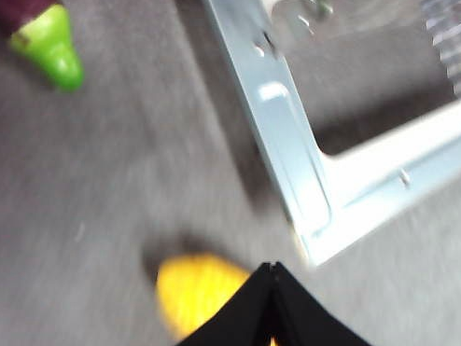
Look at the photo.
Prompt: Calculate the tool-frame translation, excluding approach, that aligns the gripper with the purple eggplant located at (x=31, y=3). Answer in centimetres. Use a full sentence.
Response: The alignment correction needed for the purple eggplant located at (x=31, y=3) in the gripper's frame is 9.6 cm to the left and 8.2 cm up.

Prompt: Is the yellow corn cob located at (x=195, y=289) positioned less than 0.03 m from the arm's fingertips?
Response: no

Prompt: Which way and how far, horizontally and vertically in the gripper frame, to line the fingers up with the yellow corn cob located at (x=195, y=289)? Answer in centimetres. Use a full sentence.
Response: To line the gripper up with the yellow corn cob located at (x=195, y=289) in its own frame, it should move 3.5 cm to the left and 3.6 cm down.

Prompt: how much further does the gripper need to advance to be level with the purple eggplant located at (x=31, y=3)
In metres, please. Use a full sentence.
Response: Along the tool axis, the purple eggplant located at (x=31, y=3) sits beyond the tool tip by 0.078 m.

